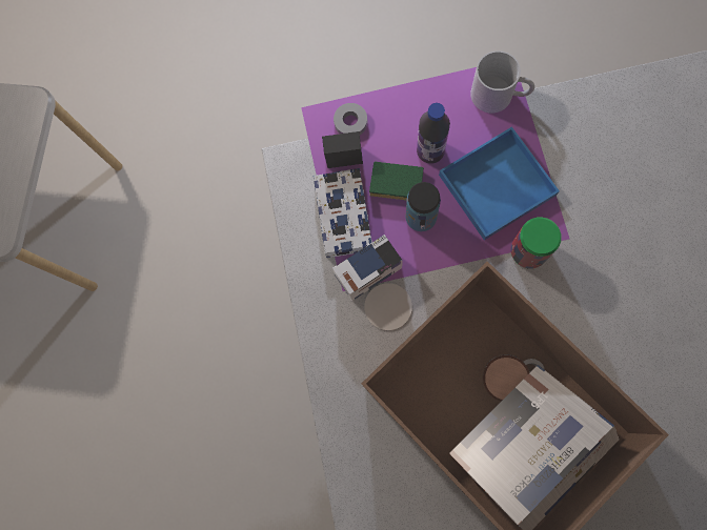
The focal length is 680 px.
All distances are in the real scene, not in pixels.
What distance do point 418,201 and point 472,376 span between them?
349 millimetres

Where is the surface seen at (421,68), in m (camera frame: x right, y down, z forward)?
(0.212, -0.611, 2.113)

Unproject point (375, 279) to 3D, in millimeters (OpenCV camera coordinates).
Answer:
(41, 27, 1280)

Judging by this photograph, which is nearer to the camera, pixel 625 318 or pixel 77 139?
pixel 625 318

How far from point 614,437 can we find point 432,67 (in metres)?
1.356

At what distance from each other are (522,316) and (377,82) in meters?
1.129

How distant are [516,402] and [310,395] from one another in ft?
1.258

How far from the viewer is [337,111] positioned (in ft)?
4.613

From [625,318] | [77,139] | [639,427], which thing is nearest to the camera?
[639,427]

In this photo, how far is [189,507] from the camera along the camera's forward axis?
185.6 cm

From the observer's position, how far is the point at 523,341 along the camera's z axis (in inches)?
51.00

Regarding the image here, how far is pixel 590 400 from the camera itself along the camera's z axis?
1264 millimetres

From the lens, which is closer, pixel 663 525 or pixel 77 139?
pixel 663 525

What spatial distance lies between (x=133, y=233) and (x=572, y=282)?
1.315m

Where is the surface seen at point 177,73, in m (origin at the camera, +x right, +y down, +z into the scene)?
(-0.560, -0.610, 2.157)

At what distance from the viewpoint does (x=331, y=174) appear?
1354 millimetres

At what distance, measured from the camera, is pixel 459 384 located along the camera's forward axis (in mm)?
1284

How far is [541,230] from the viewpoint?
4.042 ft

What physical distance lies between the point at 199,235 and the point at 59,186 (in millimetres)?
473

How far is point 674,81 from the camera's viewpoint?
55.13 inches

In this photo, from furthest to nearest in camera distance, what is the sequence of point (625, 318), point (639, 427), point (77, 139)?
1. point (77, 139)
2. point (625, 318)
3. point (639, 427)

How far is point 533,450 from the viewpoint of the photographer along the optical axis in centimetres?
111.6

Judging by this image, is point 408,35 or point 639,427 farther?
point 408,35
